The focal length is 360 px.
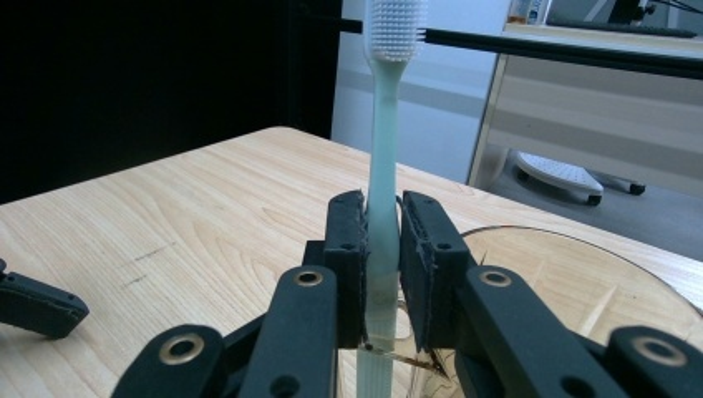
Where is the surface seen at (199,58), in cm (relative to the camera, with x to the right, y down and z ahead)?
(-54.5, -51.3, 130.0)

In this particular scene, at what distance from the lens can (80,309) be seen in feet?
0.615

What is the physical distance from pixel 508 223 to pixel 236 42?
1351mm

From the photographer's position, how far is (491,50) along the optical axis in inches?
38.81

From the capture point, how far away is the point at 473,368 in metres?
0.069

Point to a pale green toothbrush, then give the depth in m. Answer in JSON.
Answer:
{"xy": [382, 206], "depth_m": 0.101}

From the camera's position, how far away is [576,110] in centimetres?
119.4

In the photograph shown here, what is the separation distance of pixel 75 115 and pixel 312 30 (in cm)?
84.2

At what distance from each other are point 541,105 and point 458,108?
28.5cm

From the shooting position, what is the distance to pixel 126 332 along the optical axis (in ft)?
0.645

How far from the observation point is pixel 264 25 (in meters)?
1.436

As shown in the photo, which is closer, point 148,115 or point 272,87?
point 148,115

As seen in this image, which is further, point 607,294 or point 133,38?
point 133,38

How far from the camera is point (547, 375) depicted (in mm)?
49

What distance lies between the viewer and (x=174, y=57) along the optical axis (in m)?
1.231

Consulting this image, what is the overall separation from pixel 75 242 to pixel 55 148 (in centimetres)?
105.5

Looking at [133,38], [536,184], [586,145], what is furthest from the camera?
[536,184]

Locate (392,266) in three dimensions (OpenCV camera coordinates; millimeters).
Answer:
(12, 18, 99)
